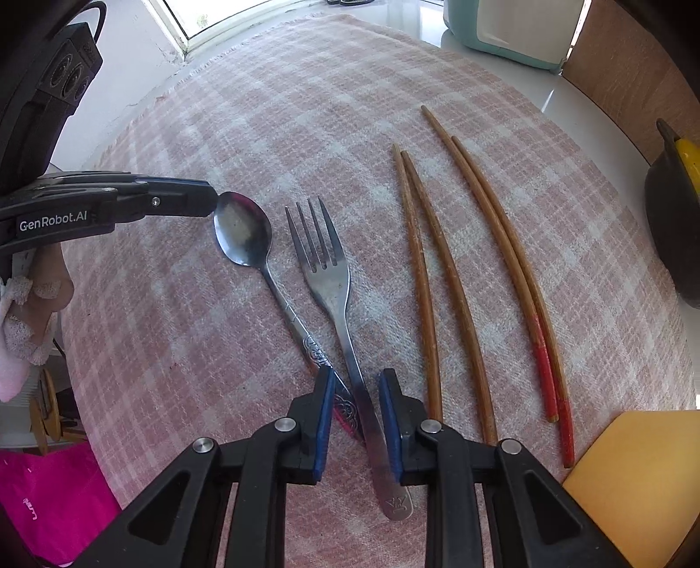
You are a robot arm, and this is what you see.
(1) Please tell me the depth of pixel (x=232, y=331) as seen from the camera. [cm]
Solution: Maybe 14.2 cm.
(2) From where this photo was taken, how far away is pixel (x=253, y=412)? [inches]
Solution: About 5.2 in.
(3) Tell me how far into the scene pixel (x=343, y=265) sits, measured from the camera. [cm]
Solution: Maybe 14.1 cm.
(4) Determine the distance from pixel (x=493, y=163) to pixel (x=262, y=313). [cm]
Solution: Roughly 17.3 cm in a straight line.
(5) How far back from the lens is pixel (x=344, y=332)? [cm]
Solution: Estimated at 13.4 cm.
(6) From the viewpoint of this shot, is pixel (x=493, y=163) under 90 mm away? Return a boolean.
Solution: False
